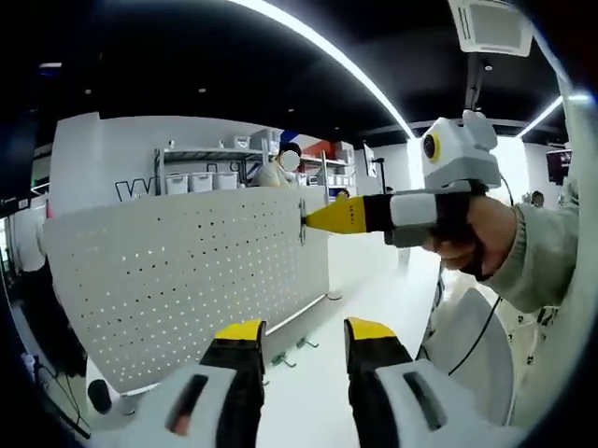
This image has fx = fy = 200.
the spot at (434,340)/the spot at (300,82) farther from lens ... spot at (300,82)
est. distance the spot at (420,342) to the spot at (368,157) (inches) ... 81
range to the spot at (368,157) (inches) ... 80
est. distance the spot at (300,82) to the spot at (228,296) (inches) ... 124
larger camera distance the spot at (161,137) or the spot at (251,342) ... spot at (161,137)
straight-line distance the spot at (251,342) to the spot at (434,340) (inches) ... 16
the spot at (420,342) depth from viewpoint (inches) ... 14
